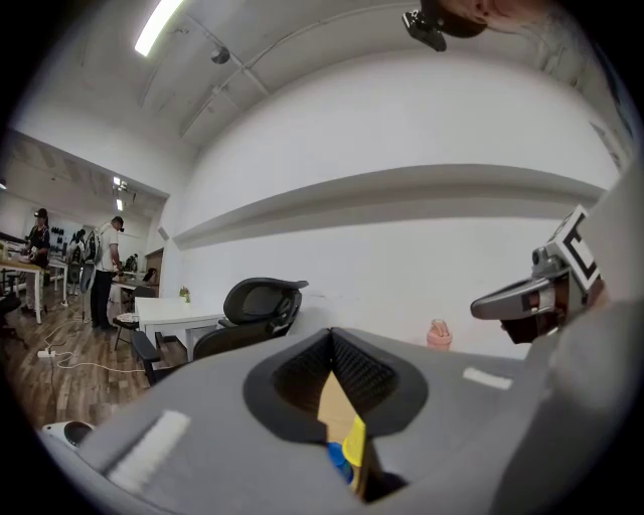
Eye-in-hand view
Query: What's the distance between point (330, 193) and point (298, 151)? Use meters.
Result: approximately 0.326m
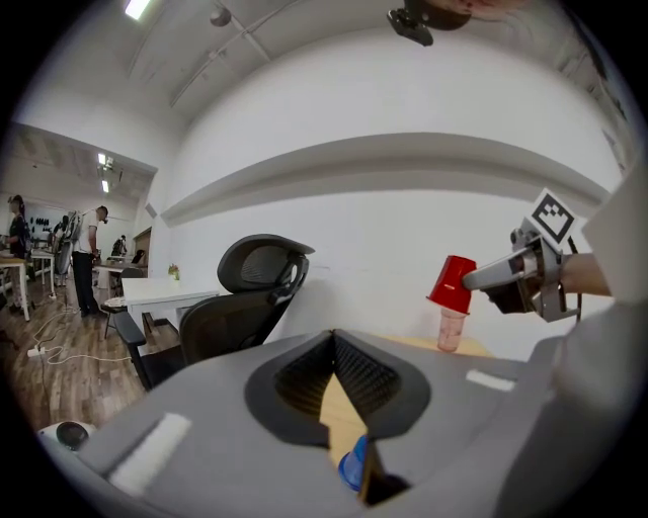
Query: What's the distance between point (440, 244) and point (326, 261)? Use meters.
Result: approximately 0.476m
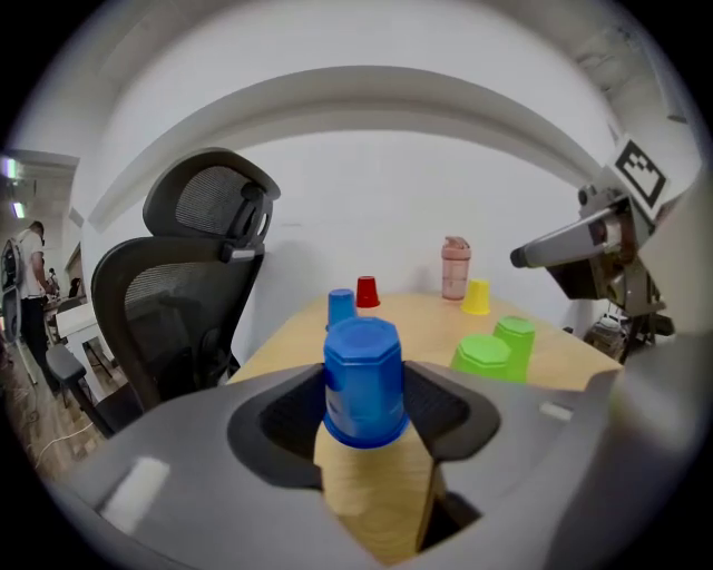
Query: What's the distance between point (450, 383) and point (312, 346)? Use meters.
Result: approximately 0.238m
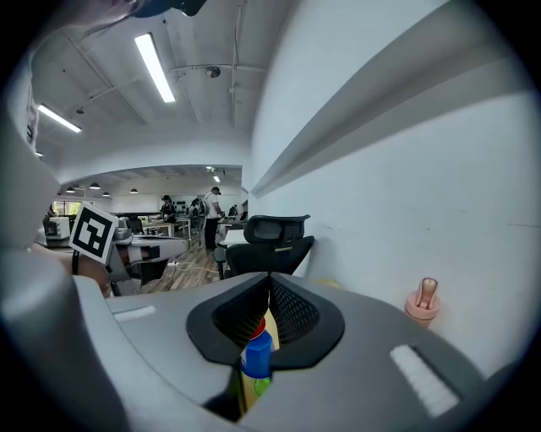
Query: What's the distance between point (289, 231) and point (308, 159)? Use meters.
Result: approximately 0.543m
